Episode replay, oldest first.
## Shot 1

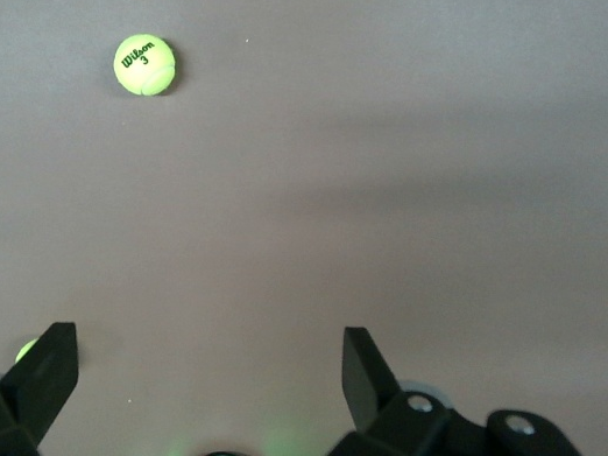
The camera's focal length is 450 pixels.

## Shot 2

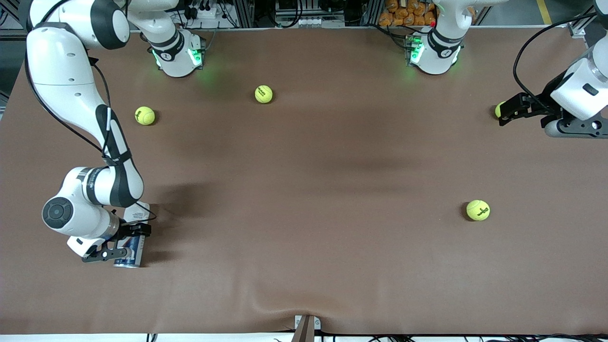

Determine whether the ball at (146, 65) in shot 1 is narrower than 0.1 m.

Yep.

